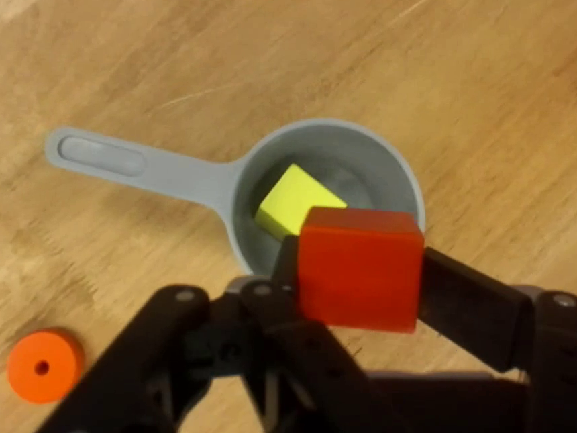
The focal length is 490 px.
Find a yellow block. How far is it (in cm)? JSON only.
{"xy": [297, 199], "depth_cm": 23.7}
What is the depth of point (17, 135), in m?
0.277
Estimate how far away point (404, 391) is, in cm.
9.1
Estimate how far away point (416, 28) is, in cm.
29.0
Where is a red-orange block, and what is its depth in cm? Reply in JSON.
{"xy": [359, 279], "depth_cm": 13.6}
